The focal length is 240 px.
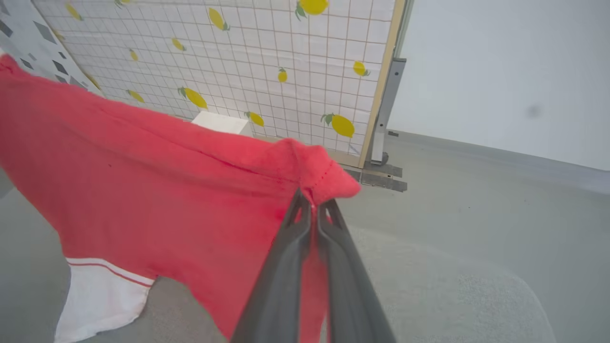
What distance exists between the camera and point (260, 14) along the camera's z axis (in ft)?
2.03

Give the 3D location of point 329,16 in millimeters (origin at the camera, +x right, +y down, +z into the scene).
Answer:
(58, -380, 576)

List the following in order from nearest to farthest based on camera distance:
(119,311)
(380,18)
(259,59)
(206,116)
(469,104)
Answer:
1. (119,311)
2. (380,18)
3. (259,59)
4. (469,104)
5. (206,116)

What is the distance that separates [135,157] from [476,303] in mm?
474

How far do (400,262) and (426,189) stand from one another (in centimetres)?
58.9

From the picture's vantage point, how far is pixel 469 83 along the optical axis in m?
0.76

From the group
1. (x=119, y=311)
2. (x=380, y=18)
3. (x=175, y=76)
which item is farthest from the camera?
(x=175, y=76)

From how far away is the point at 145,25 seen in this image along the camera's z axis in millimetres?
743

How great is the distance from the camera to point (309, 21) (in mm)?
598

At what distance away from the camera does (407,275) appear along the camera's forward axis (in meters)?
0.37

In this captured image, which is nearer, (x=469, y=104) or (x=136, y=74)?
(x=469, y=104)

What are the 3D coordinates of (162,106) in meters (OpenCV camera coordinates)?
(-0.654, -0.289, 1.058)

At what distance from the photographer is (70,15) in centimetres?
79.9

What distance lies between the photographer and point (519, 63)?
66.8cm

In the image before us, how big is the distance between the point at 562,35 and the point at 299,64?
2.331 feet

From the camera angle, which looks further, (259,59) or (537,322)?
(259,59)

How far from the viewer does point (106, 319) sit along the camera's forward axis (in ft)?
1.05

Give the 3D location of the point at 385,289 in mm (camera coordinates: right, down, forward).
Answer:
(121, 182, 355)

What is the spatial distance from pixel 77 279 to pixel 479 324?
603 millimetres

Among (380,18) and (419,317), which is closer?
(419,317)

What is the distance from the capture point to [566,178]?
35.10 inches

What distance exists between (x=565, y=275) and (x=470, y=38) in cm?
77.0

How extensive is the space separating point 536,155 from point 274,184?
116.9cm
